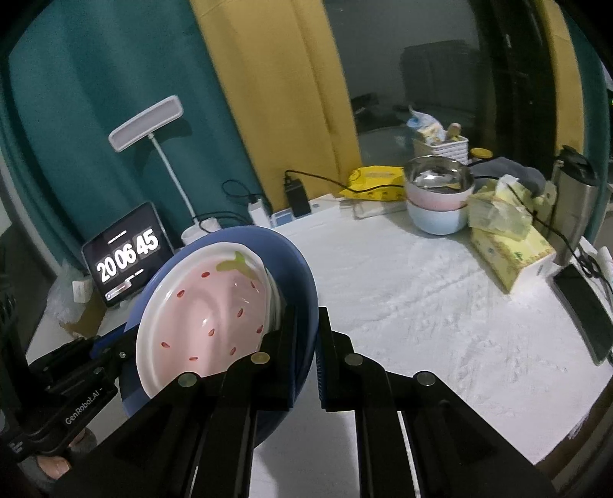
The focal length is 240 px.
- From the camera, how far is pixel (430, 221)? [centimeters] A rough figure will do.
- Approx. 32 cm
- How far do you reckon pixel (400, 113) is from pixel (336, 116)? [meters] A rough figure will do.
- Approx. 0.42 m
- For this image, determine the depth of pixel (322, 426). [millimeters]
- Approx. 195 mm
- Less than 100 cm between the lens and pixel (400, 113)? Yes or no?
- Yes
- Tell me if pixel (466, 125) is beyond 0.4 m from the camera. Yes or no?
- Yes
